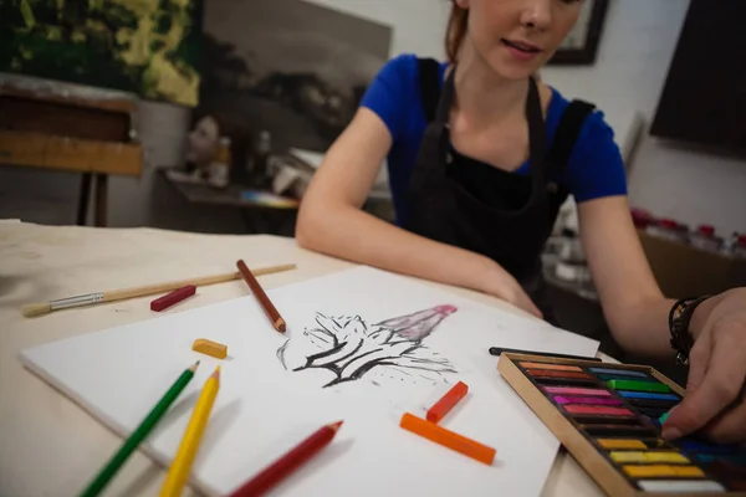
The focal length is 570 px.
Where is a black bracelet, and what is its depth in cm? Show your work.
Position in the image: (683, 327)
Endpoints: (678, 363), (686, 298)
Size in the image = √((686 - 678)² + (363 - 298)²) = 65 px
True size ≈ 6.3 cm
Depth = focal length · true size / size in the image = 570 · 6.3 / 65 = 55.2 cm
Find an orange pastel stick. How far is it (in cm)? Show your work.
Position in the image: (448, 439)
Endpoints: (402, 419), (494, 457)
Size in the image = √((494 - 402)² + (457 - 419)²) = 100 px
True size ≈ 6.1 cm
Depth = focal length · true size / size in the image = 570 · 6.1 / 100 = 34.8 cm
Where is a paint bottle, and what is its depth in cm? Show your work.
Position in the image: (261, 159)
Endpoints: (259, 186), (264, 131)
Size in the image = √((264 - 259)² + (186 - 131)²) = 55 px
True size ≈ 16.6 cm
Depth = focal length · true size / size in the image = 570 · 16.6 / 55 = 172.0 cm
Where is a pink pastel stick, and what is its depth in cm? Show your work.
Position in the image: (586, 400)
Endpoints: (555, 399), (621, 401)
Size in the image = √((621 - 555)² + (401 - 399)²) = 66 px
True size ≈ 4.5 cm
Depth = focal length · true size / size in the image = 570 · 4.5 / 66 = 38.9 cm
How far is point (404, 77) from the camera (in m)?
0.864
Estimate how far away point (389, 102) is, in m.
0.818
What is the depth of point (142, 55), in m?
1.482
